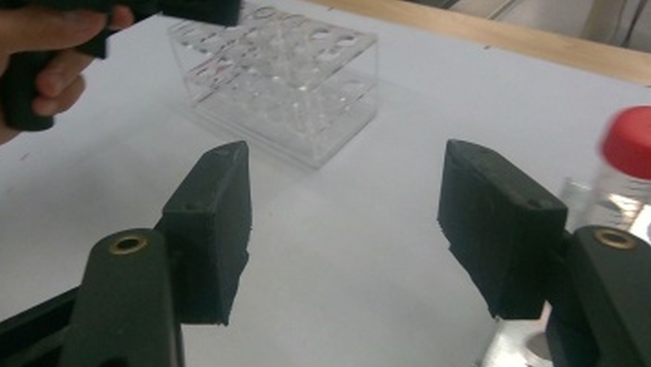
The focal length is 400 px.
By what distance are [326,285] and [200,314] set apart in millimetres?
160

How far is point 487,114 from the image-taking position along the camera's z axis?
328mm

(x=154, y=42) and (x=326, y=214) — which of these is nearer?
(x=326, y=214)

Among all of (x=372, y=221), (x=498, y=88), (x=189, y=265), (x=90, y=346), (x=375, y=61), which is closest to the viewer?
(x=90, y=346)

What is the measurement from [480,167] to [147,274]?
7.0 cm

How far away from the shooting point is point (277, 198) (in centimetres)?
28.3

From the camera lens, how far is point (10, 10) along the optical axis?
16.7 cm

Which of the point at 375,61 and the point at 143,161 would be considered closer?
the point at 143,161

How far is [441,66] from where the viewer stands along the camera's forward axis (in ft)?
1.258

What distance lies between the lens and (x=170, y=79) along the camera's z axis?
1.329ft

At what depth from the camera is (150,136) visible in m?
0.343

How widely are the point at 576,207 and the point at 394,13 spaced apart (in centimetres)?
42.0

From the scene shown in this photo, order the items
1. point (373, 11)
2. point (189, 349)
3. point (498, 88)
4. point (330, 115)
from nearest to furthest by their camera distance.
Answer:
point (189, 349)
point (330, 115)
point (498, 88)
point (373, 11)

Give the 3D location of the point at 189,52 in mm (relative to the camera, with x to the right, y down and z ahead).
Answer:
(-155, -150, 445)

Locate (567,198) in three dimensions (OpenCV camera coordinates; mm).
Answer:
(104, 6, 173)

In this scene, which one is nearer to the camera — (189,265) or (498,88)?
(189,265)

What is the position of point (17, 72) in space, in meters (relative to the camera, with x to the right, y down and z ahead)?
(-0.162, -0.059, 0.202)

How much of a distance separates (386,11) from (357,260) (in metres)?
0.396

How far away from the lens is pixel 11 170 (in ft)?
1.059

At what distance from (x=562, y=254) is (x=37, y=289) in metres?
0.284

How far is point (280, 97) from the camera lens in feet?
0.916

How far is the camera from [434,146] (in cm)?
30.7

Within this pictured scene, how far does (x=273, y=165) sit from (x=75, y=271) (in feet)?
0.489
